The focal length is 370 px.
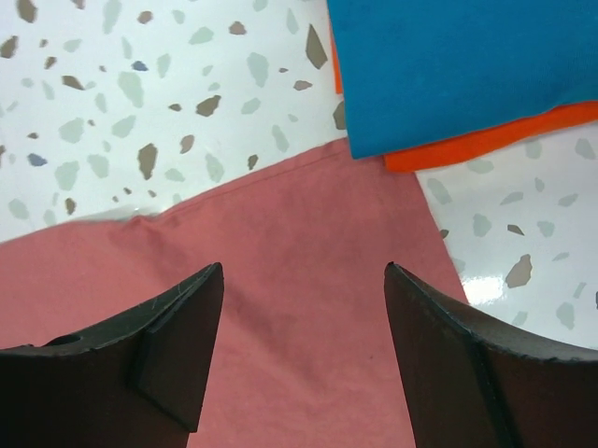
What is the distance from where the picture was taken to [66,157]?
267 mm

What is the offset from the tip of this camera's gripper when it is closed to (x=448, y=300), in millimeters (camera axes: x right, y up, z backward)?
(42, -2, 45)

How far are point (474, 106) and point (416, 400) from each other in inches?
4.66

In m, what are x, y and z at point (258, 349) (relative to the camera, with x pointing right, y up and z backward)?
(-0.034, -0.085, -0.260)

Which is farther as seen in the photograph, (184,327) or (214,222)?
(214,222)

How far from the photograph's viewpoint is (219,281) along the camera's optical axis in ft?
0.47

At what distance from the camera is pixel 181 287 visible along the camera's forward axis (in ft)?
0.38

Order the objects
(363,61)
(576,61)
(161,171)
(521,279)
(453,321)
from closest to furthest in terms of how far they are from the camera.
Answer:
(453,321) → (576,61) → (363,61) → (521,279) → (161,171)

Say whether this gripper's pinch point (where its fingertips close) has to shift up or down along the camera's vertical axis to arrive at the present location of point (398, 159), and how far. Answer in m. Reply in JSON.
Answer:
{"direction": "up", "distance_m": 0.057}

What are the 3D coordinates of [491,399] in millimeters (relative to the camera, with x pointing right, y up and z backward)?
(33, -30, -64)

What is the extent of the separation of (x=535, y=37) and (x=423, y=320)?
0.12 m

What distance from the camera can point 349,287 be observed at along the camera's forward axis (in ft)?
0.80

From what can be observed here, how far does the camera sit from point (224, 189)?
0.817 ft

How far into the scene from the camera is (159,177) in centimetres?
25.6

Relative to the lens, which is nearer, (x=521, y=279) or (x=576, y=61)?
(x=576, y=61)

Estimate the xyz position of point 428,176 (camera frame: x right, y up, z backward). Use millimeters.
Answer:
(75, 33, -226)

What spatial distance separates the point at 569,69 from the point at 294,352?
0.711ft

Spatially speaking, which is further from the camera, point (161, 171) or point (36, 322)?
point (36, 322)

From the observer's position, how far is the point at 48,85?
0.859 ft

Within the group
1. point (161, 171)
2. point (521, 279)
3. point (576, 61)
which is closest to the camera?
point (576, 61)

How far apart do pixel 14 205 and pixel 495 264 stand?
0.35 m

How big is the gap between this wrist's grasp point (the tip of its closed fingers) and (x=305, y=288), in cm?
10.2

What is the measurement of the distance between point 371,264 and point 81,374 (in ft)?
0.65

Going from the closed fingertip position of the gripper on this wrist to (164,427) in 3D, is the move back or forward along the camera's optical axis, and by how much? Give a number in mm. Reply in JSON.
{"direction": "back", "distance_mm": 61}

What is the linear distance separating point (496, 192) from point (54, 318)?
334 mm

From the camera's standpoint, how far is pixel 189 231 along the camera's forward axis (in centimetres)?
25.7

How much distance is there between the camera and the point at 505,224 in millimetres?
222
